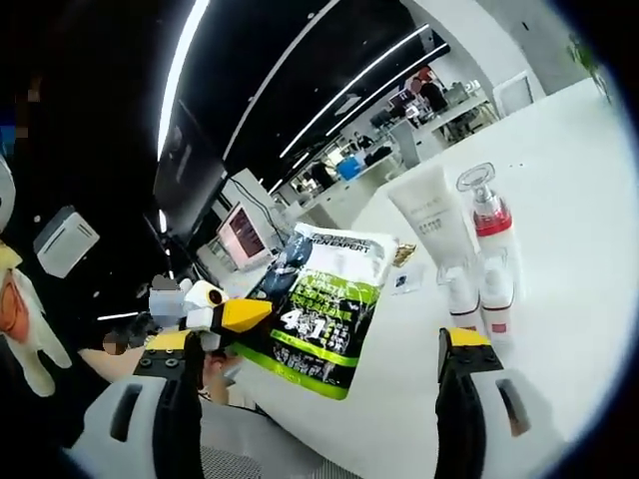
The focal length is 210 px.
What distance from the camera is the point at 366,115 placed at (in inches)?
189.67

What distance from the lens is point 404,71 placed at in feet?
12.927

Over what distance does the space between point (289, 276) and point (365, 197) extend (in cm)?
264.5

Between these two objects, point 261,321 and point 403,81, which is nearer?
point 261,321

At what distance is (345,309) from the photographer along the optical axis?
0.147 m

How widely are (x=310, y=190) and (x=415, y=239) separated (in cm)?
479.1

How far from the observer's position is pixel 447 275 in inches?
5.54

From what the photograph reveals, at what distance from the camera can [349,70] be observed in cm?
327.2

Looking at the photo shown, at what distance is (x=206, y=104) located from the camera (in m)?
2.080

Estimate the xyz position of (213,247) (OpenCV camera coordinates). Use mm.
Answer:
(-2652, 198, 4973)

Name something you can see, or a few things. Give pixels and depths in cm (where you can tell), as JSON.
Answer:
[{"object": "red-collared pump bottle", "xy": [485, 223], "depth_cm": 13.5}, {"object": "green-and-white pouch", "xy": [318, 309], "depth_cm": 15.4}, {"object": "white table", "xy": [560, 201]}, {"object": "white tube", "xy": [432, 212], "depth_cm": 17.1}]

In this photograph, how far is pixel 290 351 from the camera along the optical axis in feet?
0.460

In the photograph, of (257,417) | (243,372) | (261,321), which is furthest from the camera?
(243,372)

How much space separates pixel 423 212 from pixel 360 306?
104 mm

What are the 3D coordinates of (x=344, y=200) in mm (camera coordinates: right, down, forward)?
(395, -559, 2887)

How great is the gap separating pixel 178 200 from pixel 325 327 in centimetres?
88.0

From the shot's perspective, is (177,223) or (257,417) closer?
(257,417)

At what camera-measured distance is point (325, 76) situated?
3.124 m
